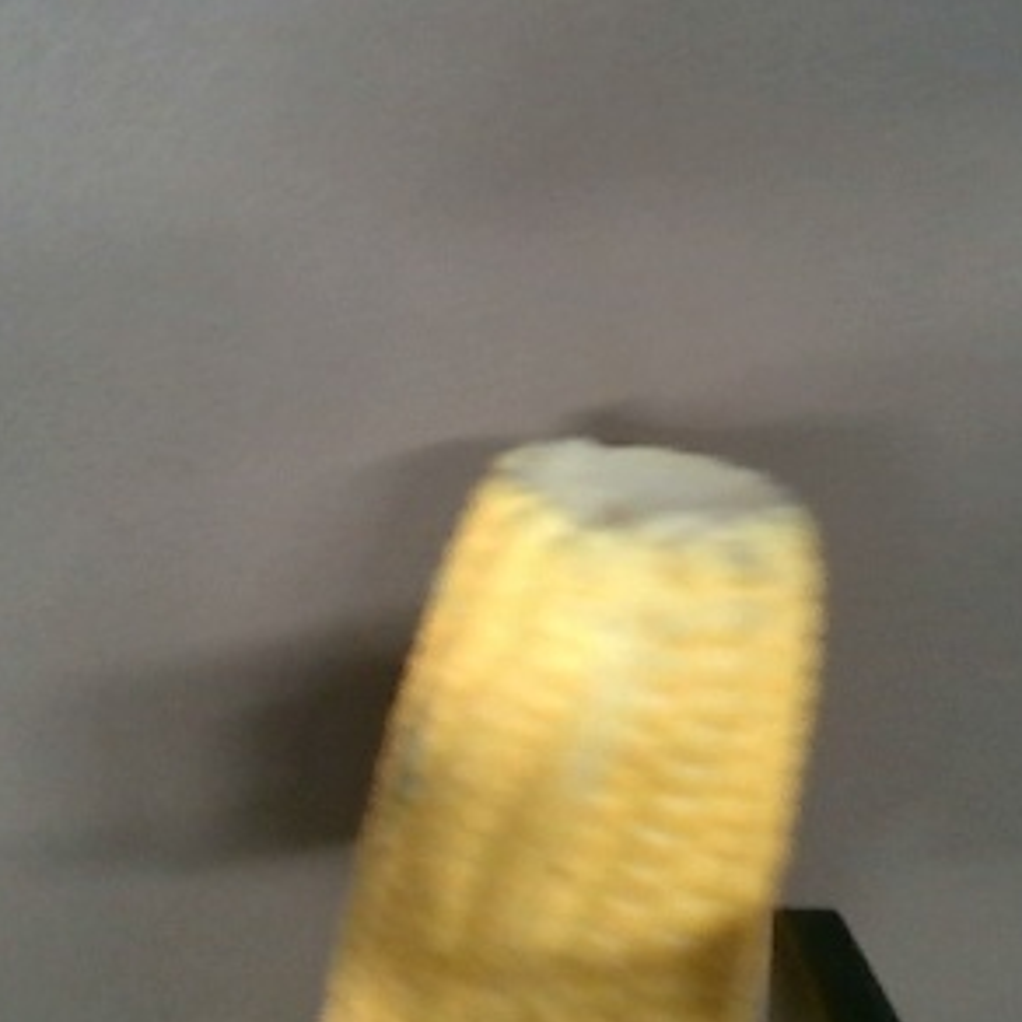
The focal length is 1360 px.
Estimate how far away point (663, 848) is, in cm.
13.5
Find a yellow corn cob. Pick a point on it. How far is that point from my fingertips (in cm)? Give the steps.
Where the fingertips would meet: pixel (385, 939), depth ≈ 16.4 cm
Yellow corn cob: pixel (579, 827), depth ≈ 13.6 cm
Forward = object depth - fingertip depth = 13.6 - 16.4 = -2.8 cm
Right of the fingertips ≈ 2.1 cm
Down from the fingertips ≈ -2.2 cm
Distance = sqrt(forward^2 + right^2 + down^2) = sqrt((-2.8)^2 + 2.1^2 + (-2.2)^2) = 4.1 cm
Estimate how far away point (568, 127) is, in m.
0.153
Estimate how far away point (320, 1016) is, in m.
0.192
